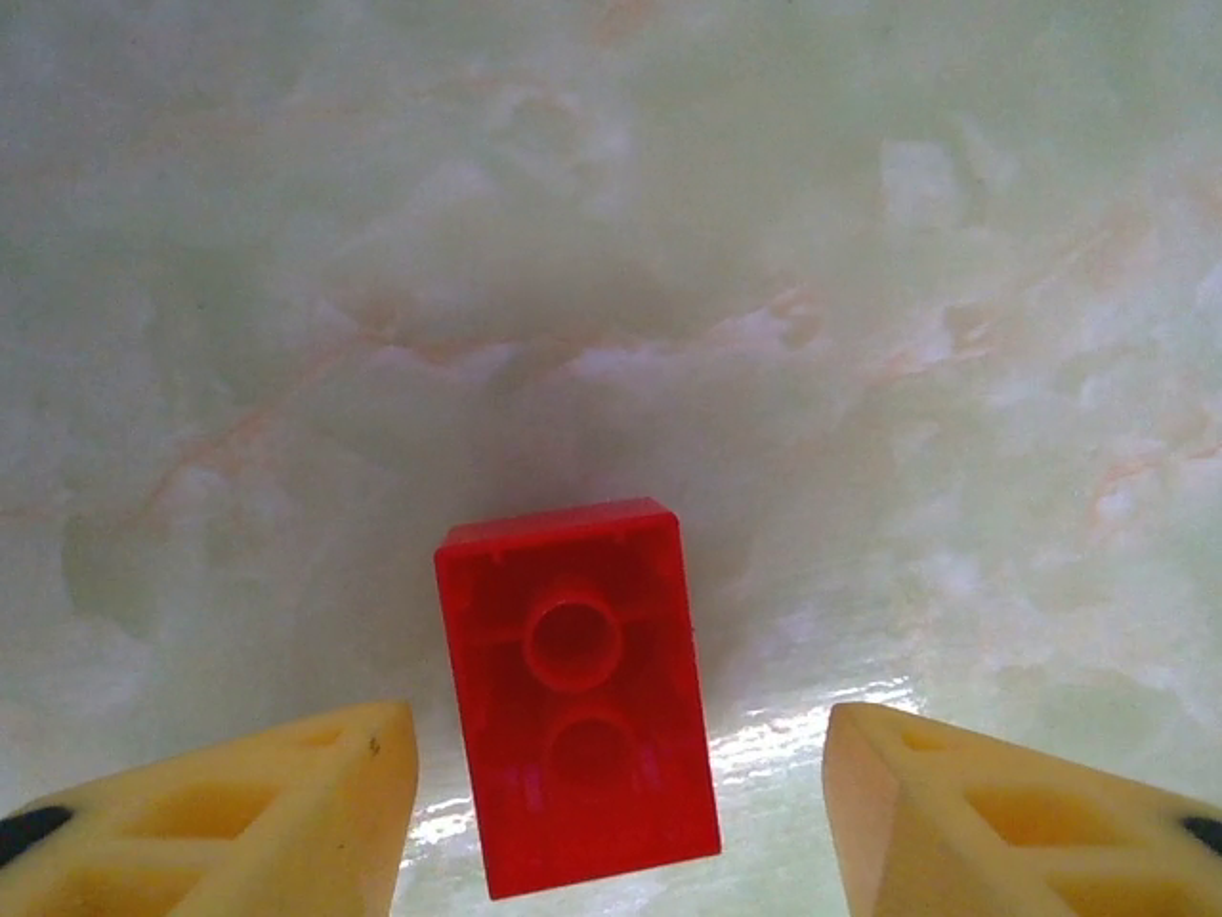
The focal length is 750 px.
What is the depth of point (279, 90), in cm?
11.2
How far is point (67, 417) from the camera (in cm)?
11.1
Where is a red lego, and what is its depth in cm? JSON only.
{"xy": [562, 602], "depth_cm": 9.7}
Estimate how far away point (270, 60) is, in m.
0.112
